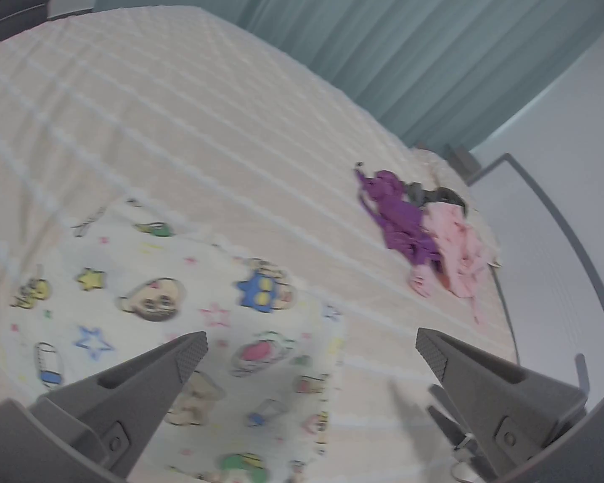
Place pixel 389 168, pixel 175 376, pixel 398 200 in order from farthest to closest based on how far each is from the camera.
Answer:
pixel 389 168 > pixel 398 200 > pixel 175 376

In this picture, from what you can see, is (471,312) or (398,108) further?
(398,108)

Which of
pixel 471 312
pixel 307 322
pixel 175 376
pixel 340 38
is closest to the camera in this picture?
pixel 175 376

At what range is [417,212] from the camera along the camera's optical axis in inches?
16.70

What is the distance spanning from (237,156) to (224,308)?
25.0 cm

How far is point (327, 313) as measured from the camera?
0.241m

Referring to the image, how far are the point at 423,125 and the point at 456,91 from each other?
331 millimetres

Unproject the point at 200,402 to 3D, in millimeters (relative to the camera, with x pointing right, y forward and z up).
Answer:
(-76, 135, -121)

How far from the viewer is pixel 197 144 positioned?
0.299 metres

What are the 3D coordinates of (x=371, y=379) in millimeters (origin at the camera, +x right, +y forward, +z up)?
(92, 263, -190)

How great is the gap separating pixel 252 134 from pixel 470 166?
1.524 meters

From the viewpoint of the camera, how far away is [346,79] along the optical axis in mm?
1114

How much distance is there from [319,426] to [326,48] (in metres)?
1.546

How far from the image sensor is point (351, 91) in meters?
1.165

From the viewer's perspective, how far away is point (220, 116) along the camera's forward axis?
361 millimetres

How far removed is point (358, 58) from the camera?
1.004m

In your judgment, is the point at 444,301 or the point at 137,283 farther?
the point at 444,301

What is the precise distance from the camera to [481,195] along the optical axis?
106.3cm

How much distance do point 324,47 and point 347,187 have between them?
1.137 m

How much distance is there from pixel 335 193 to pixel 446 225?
337 mm

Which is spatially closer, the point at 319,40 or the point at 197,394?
the point at 197,394

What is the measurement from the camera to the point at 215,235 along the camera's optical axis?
24.9 centimetres

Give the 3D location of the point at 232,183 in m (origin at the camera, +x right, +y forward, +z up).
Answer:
(-0.101, 0.301, 0.083)
